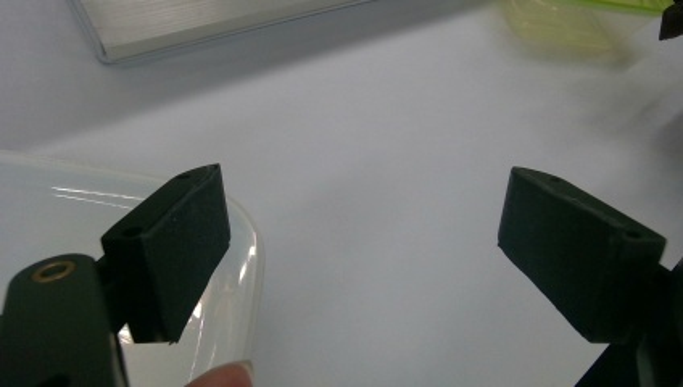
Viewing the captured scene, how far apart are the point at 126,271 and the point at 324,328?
0.410 feet

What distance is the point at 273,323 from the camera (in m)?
0.173

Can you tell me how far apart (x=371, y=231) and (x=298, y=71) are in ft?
0.434

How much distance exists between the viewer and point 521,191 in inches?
3.66

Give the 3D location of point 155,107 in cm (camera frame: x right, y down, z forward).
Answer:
(-11.7, -5.4, 21.8)

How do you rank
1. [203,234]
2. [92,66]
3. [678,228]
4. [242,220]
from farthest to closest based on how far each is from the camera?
[678,228], [92,66], [242,220], [203,234]

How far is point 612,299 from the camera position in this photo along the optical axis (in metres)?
0.071

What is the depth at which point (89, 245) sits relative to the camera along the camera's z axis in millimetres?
172

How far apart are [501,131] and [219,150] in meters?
0.211

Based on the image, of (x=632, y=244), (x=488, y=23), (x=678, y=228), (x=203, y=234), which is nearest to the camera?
(x=632, y=244)

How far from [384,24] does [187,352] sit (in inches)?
11.27

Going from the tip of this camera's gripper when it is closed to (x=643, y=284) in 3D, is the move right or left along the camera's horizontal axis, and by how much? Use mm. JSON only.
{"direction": "right", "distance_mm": 56}

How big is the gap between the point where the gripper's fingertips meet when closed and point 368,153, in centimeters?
13.1

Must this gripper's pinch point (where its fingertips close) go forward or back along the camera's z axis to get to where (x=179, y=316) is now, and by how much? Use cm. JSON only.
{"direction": "back", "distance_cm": 3.0}

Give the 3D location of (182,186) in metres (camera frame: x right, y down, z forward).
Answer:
(-0.039, -0.002, 0.086)

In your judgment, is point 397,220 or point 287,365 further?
point 397,220

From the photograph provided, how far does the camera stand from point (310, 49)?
0.272 m

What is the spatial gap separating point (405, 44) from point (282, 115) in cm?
13.6

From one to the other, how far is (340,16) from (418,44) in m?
0.071

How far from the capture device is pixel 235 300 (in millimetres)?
174

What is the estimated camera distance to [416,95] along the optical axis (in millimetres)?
272

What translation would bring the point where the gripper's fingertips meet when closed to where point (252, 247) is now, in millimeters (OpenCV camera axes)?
(-53, 34, 81)

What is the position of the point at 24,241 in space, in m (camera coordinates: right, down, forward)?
(-0.153, 0.023, 0.167)

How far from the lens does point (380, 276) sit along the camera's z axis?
19.6cm

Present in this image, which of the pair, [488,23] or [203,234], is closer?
[203,234]

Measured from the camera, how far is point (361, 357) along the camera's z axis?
174 mm
